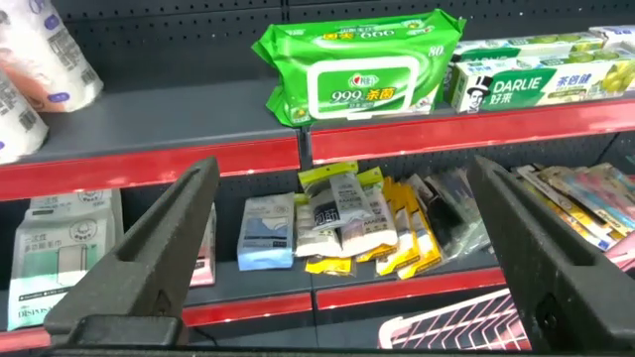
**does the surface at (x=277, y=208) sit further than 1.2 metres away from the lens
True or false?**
false

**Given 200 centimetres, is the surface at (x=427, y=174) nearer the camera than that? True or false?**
true

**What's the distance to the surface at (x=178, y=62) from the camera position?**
53.2 centimetres

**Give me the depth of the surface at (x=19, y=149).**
36.4 centimetres

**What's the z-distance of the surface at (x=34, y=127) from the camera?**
37.5 centimetres

